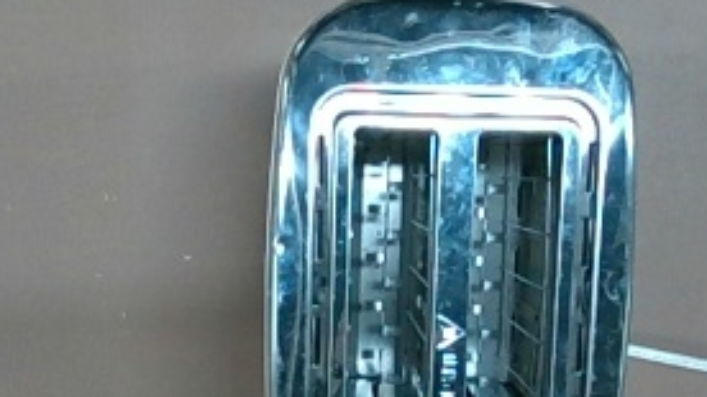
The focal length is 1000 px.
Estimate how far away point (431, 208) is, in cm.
41.7
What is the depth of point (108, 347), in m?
0.600
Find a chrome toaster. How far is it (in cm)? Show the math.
Pixel: (454, 316)
Endpoints: (267, 281), (628, 281)
Size in the image = 628 - 267 = 361 px
True size ≈ 15.3 cm
Distance from the camera = focal length · true size / size in the image = 1000 · 15.3 / 361 = 42.4 cm
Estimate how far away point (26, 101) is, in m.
0.583
